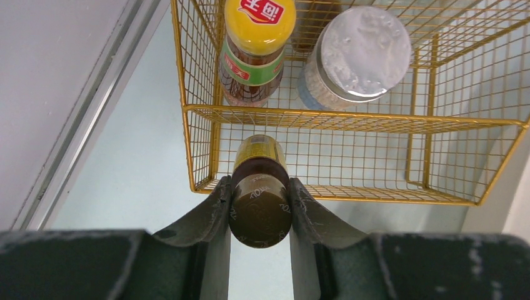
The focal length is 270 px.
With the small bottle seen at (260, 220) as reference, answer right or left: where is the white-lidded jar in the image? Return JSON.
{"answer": "right"}
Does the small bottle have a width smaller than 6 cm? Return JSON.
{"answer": true}
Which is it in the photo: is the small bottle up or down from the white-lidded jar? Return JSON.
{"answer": "down"}
